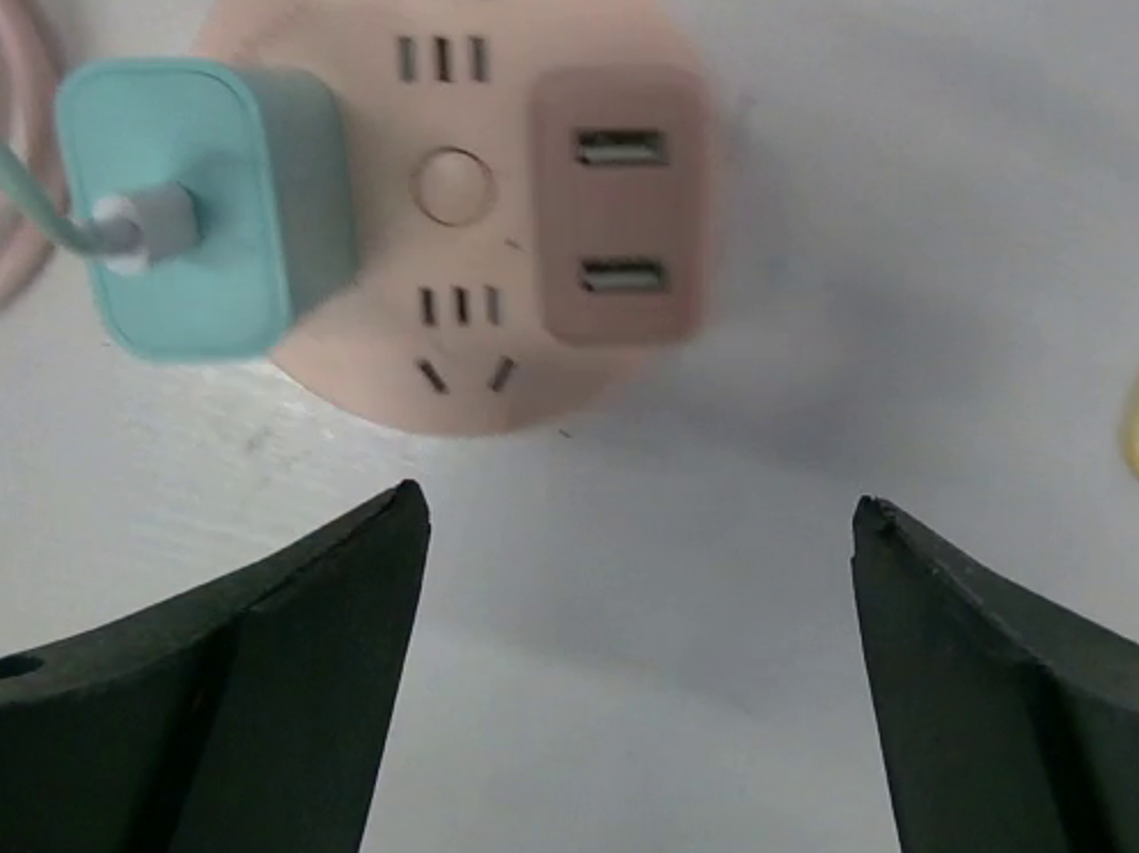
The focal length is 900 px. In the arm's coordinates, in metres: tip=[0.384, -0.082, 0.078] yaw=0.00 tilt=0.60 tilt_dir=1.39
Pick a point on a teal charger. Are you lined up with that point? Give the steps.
Teal charger: pixel (248, 138)
Going straight down, the gripper lands at: (618, 401)
Offset right in the image ≈ -0.055 m
Offset up in the image ≈ 0.060 m
Image right, in the arm's axes = (cos(yaw), sin(yaw)) = (cos(0.00), sin(0.00)) = (1.000, 0.000)
Image up, in the arm's axes = (-sin(yaw), cos(yaw)) = (0.000, 1.000)
Move = offset right × image right + offset up × image up = -0.055 × (1.000, 0.000) + 0.060 × (0.000, 1.000) = (-0.055, 0.060) m
Target = tip + move = (0.384, -0.082) + (-0.055, 0.060) = (0.329, -0.022) m
Distance to move = √((-0.055)² + 0.060²) = 0.081 m
Lined up (within 0.02 m)? 0.081 ≥ 0.02, so no
